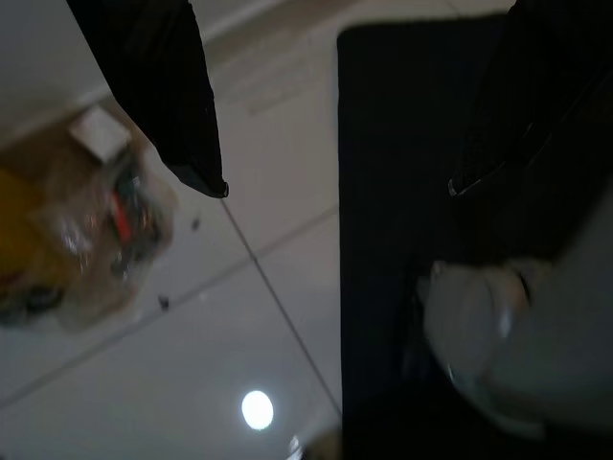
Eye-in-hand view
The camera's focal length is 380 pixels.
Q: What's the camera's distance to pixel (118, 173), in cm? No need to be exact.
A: 62 centimeters
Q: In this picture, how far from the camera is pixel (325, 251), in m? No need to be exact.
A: 0.61 meters
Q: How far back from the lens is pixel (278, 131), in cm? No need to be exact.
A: 67 centimeters
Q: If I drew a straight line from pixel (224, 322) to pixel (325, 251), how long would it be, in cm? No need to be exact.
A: 19 centimeters
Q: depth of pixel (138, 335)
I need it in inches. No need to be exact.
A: 24 inches
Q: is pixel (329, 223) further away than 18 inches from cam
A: yes
